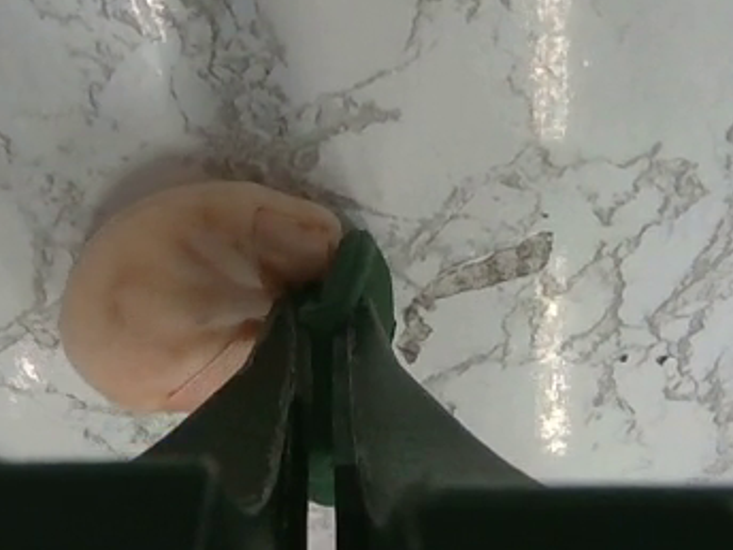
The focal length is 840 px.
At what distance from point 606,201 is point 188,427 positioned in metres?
0.096

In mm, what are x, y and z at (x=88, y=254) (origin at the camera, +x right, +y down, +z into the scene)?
(-50, -4, 148)

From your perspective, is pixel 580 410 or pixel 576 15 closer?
pixel 576 15

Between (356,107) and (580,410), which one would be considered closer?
(356,107)

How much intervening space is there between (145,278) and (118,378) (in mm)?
22

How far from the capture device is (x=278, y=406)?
95 mm

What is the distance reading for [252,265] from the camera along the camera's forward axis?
0.145 m

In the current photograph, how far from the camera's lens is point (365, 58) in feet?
0.433

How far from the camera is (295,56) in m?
0.131

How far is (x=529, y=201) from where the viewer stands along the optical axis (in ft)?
0.504

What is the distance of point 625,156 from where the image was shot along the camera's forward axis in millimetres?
149

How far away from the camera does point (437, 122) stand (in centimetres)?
14.1

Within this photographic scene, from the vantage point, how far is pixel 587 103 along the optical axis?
5.54 inches

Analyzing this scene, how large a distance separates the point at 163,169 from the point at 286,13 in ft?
0.118

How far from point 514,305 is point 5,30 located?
0.107 metres

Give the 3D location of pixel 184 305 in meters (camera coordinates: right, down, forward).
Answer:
(-0.033, 0.005, 0.149)
